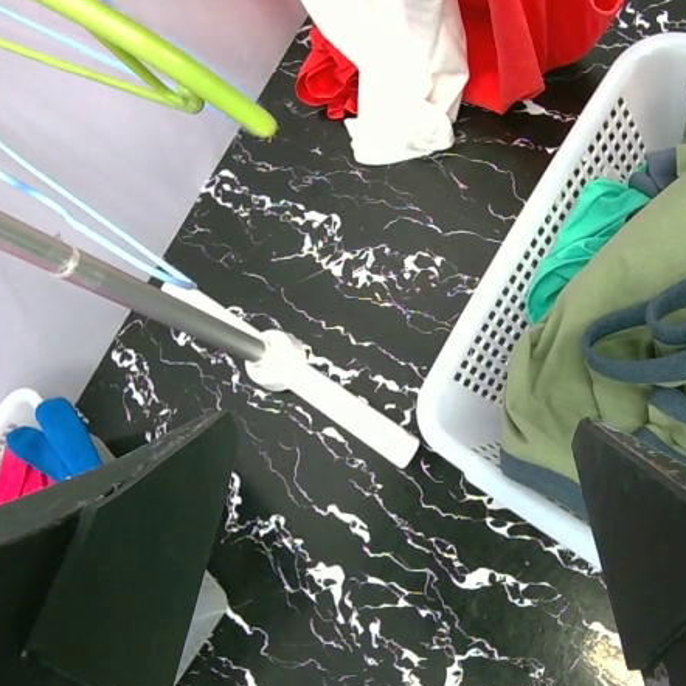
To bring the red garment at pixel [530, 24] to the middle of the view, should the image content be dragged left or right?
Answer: left
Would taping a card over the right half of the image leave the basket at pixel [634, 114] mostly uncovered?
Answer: no
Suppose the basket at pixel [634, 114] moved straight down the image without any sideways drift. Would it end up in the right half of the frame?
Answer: yes
